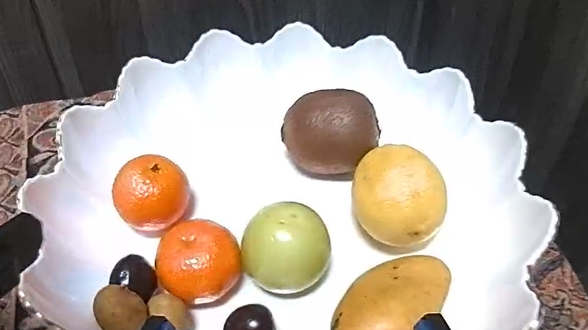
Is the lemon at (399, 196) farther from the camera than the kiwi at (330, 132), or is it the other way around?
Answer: The kiwi.
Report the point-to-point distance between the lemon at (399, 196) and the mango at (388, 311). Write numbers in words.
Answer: Seven centimetres.
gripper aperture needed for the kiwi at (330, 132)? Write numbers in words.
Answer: Six centimetres.
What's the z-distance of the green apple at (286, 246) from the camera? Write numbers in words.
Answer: Twenty-two centimetres.
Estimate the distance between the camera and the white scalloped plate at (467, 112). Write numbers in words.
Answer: Twenty-six centimetres.
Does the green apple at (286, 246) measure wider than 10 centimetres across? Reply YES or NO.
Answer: NO.
